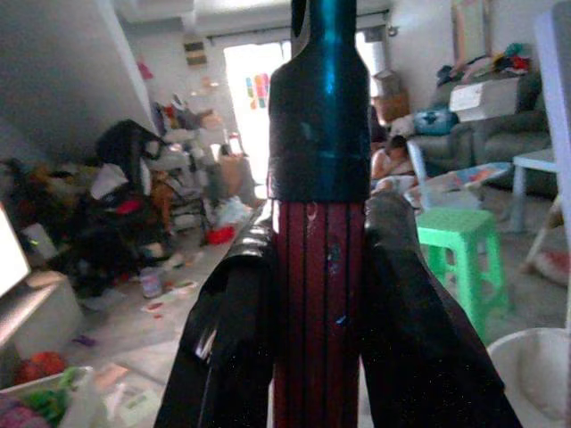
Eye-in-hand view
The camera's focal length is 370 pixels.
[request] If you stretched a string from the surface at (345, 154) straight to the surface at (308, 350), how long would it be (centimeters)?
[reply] 4.1 cm
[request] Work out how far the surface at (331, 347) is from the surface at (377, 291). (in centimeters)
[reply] 1.6 cm
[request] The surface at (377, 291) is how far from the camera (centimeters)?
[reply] 6.8 cm
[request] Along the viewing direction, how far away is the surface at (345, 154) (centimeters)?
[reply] 6.8 cm
